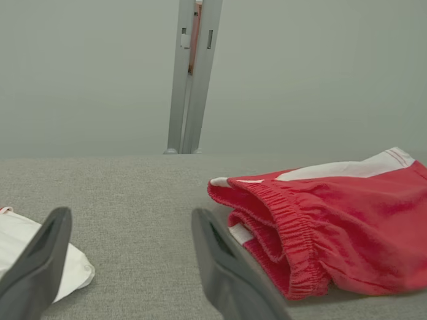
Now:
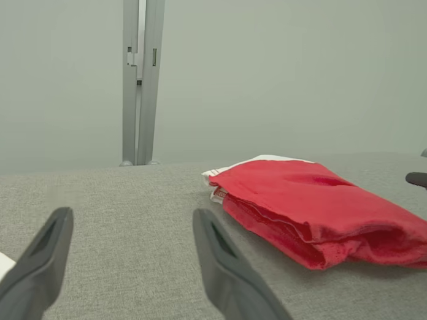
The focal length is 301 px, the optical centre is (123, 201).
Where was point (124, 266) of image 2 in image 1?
[189, 261]
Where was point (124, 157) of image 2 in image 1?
[170, 145]
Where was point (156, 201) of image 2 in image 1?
hidden
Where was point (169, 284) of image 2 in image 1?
hidden
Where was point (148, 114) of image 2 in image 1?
[198, 101]
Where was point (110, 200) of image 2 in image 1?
[167, 189]
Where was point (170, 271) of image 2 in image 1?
hidden
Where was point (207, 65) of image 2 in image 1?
[266, 49]
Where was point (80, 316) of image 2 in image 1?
[146, 311]
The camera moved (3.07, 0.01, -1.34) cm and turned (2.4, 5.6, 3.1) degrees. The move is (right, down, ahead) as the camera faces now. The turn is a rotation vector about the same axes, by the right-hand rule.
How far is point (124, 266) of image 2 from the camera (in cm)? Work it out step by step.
In image 1: (189, 261)
Lens distortion: small
Without the rotation = (189, 261) rotated by (-2.4, -5.6, -3.1) degrees = (163, 270)
Parallax in x = 163 - 124 = 39 px
Pixels from centre = 163 - 123 = 40 px
Depth = (focal length * move right - pixels from centre * move ahead) / parallax = (301 * 3.07 - 40 * (-1.34)) / 39 = (924.07 - (-53.6)) / 39 = 977.67 / 39 = 25.1 cm
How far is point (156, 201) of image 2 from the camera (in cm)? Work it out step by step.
In image 1: hidden, so can't triangulate
Depth ≈ 34.3 cm
